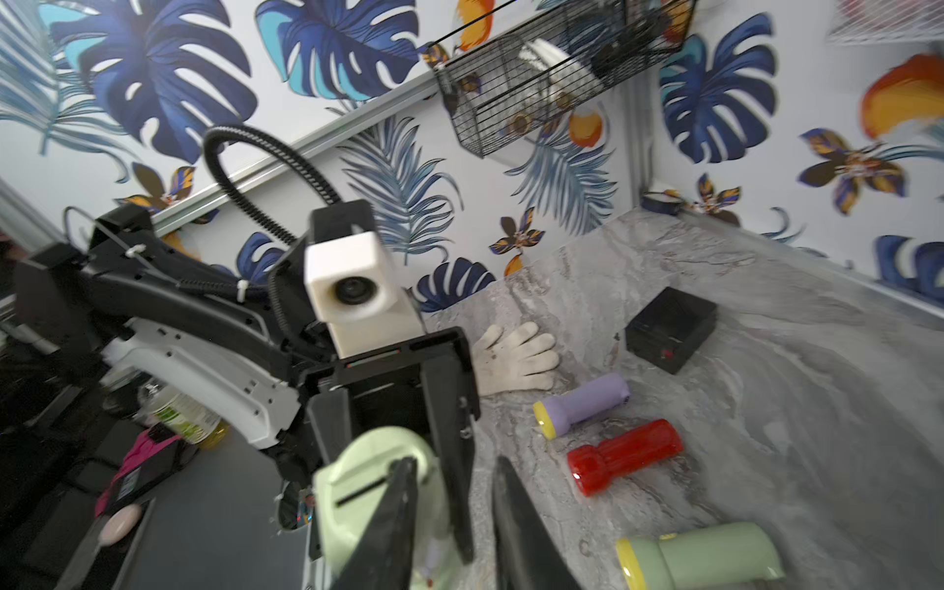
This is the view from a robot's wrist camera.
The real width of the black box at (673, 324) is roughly 109 mm.
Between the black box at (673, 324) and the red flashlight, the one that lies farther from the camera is the black box.
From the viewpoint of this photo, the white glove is 552 mm away.
